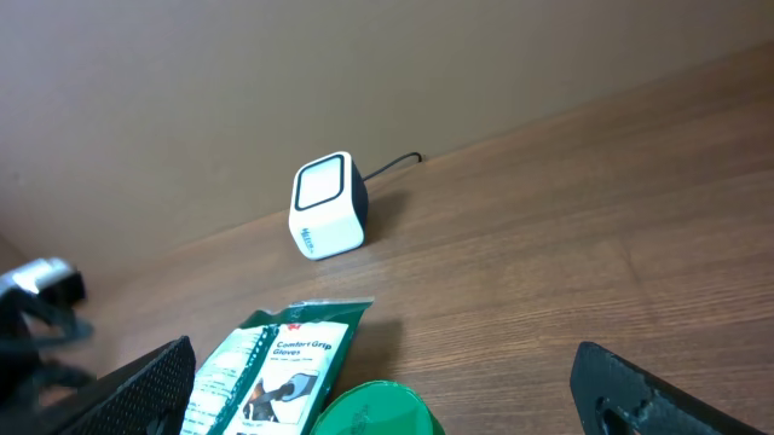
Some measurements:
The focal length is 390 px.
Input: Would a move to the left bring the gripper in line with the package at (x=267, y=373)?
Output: yes
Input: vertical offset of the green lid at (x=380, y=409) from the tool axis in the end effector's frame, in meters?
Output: 0.091 m down
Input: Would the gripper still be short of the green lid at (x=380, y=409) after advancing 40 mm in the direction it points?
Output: yes
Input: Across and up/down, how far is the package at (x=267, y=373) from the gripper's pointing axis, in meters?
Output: 0.088 m left / 0.159 m down
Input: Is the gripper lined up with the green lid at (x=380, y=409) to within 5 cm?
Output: no
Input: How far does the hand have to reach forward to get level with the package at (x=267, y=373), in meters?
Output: ~0.146 m
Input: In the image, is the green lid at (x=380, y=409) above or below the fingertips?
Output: below
